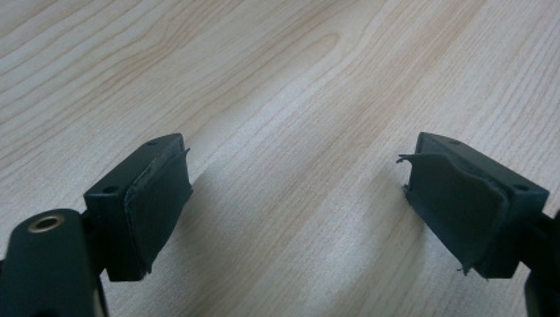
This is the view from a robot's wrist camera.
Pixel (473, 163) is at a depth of 7cm.
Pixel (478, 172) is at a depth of 7cm.
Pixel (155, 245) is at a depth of 7cm.
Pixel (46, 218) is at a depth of 6cm.
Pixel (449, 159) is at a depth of 8cm.
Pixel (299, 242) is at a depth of 10cm.
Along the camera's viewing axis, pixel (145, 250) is 7cm out.
